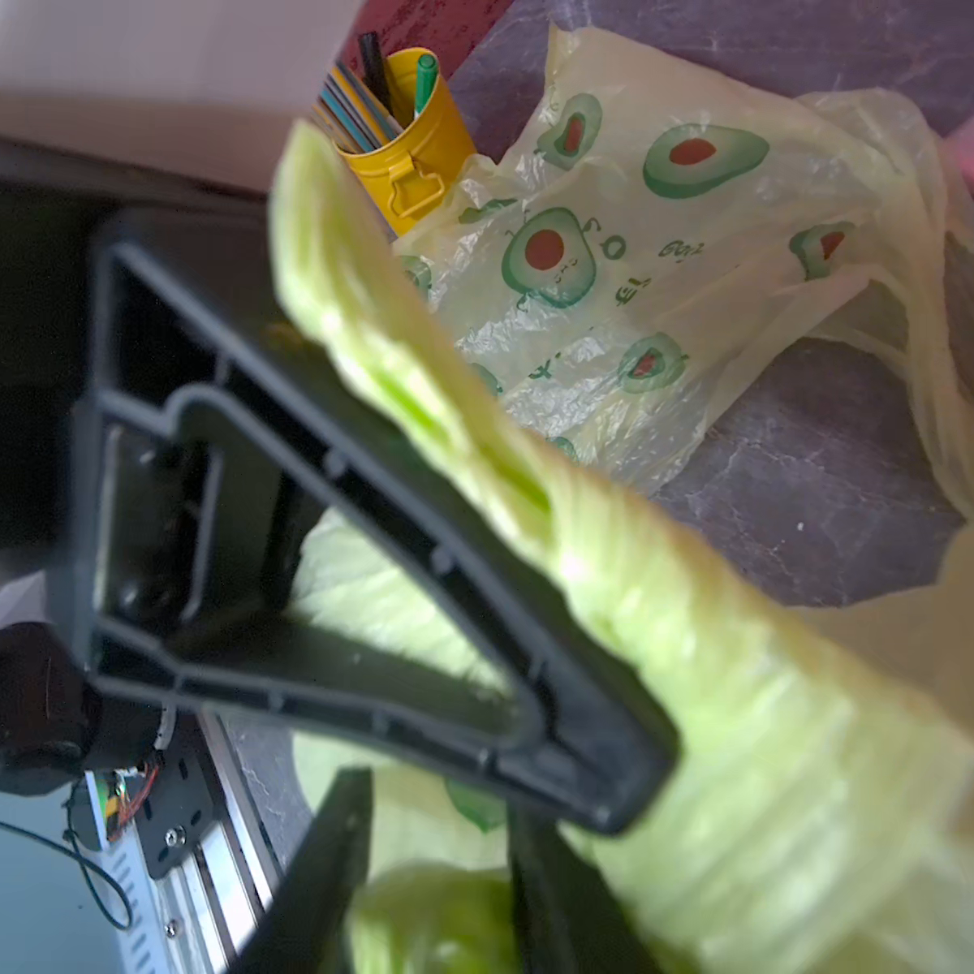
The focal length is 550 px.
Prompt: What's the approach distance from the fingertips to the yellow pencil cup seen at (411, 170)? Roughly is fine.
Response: Roughly 15 in

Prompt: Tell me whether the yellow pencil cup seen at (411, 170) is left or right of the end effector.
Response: Left

